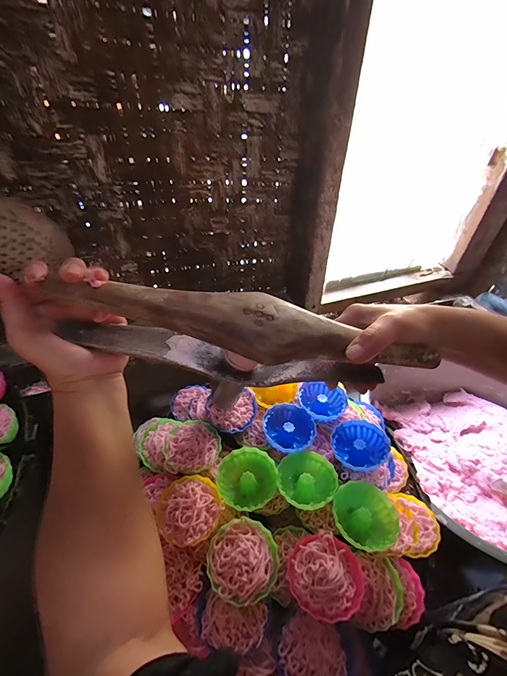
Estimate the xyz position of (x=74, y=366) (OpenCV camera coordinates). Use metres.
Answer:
(-0.144, 0.023, 0.258)

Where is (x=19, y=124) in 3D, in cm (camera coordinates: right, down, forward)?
(-32.1, -29.2, 44.3)

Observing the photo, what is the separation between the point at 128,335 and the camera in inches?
11.12

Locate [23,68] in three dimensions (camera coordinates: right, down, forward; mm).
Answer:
(-291, -340, 408)

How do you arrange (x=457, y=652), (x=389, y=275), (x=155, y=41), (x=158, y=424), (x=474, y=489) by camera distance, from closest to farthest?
(x=457, y=652) → (x=158, y=424) → (x=155, y=41) → (x=474, y=489) → (x=389, y=275)

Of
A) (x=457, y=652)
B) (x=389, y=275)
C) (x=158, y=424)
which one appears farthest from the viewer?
(x=389, y=275)

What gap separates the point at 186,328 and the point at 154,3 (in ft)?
1.512

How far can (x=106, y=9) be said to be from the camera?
1.326 ft

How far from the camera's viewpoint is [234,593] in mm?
260

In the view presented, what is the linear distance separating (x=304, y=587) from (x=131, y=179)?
0.600 meters

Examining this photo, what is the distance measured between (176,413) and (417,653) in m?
0.334

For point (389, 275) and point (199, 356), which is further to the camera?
point (389, 275)

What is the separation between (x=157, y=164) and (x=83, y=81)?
138 mm

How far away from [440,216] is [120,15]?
0.889 metres

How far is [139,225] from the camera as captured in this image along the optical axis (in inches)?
23.53

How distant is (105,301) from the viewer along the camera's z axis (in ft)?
0.792

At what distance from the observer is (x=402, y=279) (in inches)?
33.38

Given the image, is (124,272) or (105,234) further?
(124,272)

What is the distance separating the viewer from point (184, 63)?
463 millimetres

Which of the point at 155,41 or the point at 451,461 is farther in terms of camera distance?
the point at 451,461

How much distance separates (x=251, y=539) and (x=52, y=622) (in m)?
0.153

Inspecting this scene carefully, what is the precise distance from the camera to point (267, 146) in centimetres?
57.1

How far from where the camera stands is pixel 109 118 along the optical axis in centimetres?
47.7
